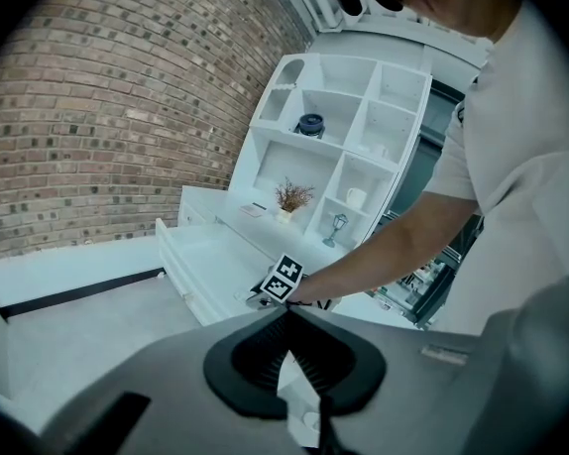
- Find a dried plant and give the pixel.
- column 291, row 196
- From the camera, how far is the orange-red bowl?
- not in the image
- How much deeper does the surface at column 212, row 134 sit in the image than the surface at column 230, row 265?
- 0.348 meters
